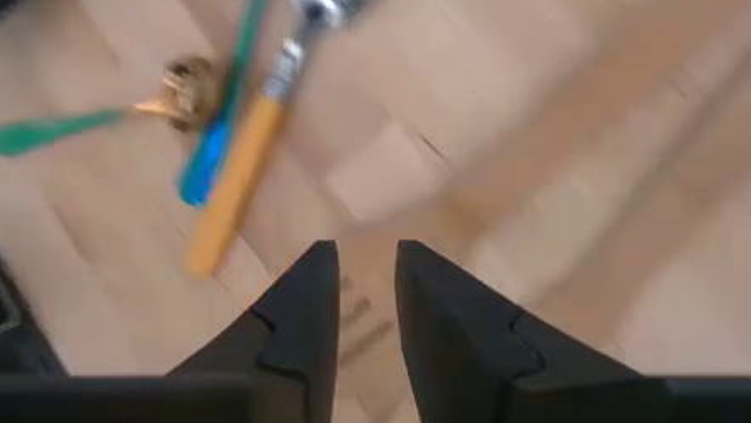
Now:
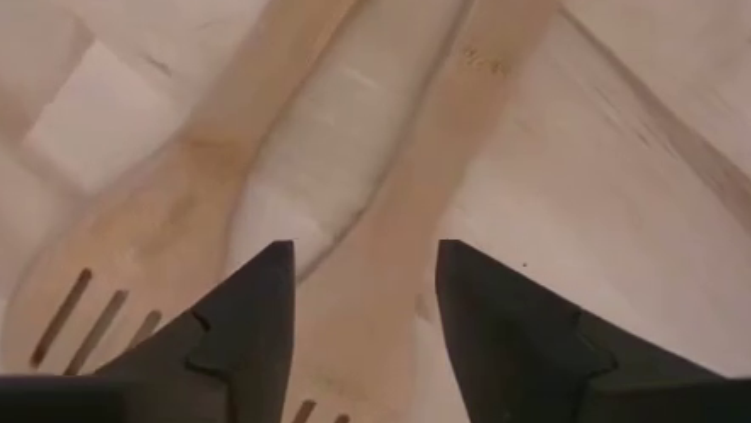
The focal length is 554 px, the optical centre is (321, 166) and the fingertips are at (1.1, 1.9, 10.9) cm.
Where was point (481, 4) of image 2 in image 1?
[696, 148]
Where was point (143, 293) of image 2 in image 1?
[380, 305]
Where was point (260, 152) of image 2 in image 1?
[492, 225]
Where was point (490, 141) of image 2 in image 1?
[684, 251]
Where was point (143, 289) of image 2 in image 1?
[381, 303]
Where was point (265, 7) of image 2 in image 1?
[519, 119]
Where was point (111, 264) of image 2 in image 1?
[363, 277]
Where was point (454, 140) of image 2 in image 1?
[651, 246]
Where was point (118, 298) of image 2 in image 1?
[362, 303]
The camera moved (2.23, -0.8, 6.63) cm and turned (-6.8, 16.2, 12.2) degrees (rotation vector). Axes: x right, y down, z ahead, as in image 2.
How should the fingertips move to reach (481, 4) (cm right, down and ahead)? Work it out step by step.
Match in image 1: (696, 148)
Lens distortion: small
With the camera's turn undone = (696, 148) rotated by (6.8, -16.2, -12.2) degrees = (488, 33)
Parallax in y = 33 - 4 = 29 px
Pixels from centre = 33 - 166 = -133 px
Depth = (focal length × move down - pixels from centre × move ahead) / parallax = (554 × (-0.8) - (-133) × 6.63) / 29 = (-443.2 - (-881.79)) / 29 = 438.59 / 29 = 15.1 cm
Right of the camera = (x - centre x) × depth / focal length = (481 - 321) × 15.1 / 554 = 4.4 cm
Down from the camera = (y - centre y) × depth / focal length = (4 - 166) × 15.1 / 554 = -4.4 cm
Offset = (right, down, depth) - fingertips = (4.4, -4.4, 15.1) - (1.1, 1.9, 10.9) = (3.3, -6.3, 4.2) cm
Would the fingertips close on that exact spot? no
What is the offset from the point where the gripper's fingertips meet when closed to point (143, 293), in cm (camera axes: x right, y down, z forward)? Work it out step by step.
Match in image 1: (380, 305)
Lens distortion: small
With the camera's turn undone = (380, 305) rotated by (6.8, -16.2, -12.2) degrees = (244, 239)
Parallax in x = 244 - 143 = 101 px
Pixels from centre = 244 - 321 = -77 px
Depth = (focal length × move right - pixels from centre × move ahead) / parallax = (554 × 2.23 - (-77) × 6.63) / 101 = (1235.42 - (-510.51)) / 101 = 1745.93 / 101 = 17.3 cm
Right of the camera = (x - centre x) × depth / focal length = (143 - 321) × 17.3 / 554 = -5.6 cm
Down from the camera = (y - centre y) × depth / focal length = (293 - 166) × 17.3 / 554 = 4.0 cm
Offset = (right, down, depth) - fingertips = (-5.6, 4.0, 17.3) - (1.1, 1.9, 10.9) = (-6.7, 2.1, 6.4) cm
Would the fingertips close on that exact spot? no
